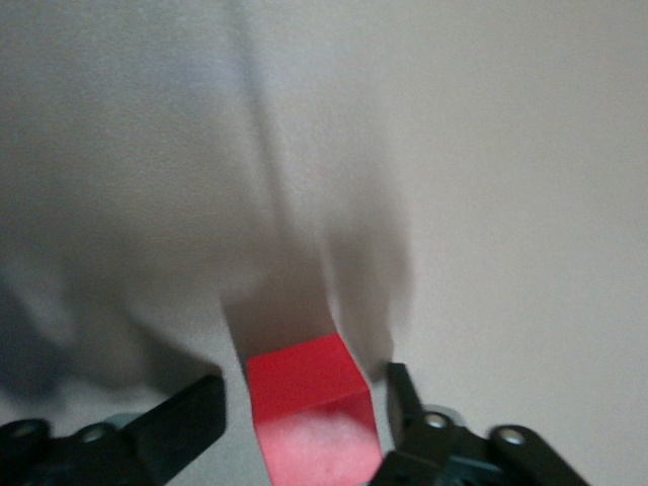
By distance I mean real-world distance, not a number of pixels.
What is the direct line distance between the spot at pixel (402,343) and the spot at pixel (207,469)?
=> 9.2 centimeters
Where along the depth axis is the spot at pixel (247,373), counting from the camera?
=> I'd say 13.4 centimeters.
How far from the camera would you say the spot at pixel (547,97) is?
=> About 13.3 centimeters.
Looking at this photo, what's the depth of the spot at pixel (590,115)?
=> About 14.0 centimeters from the camera.
Judging by depth only, is the spot at pixel (345,24) nearer to the viewer than the spot at pixel (402,343)?
=> Yep.
Check whether the distance from the camera to the spot at pixel (141,377) exceeds 28 centimeters.
=> Nope.
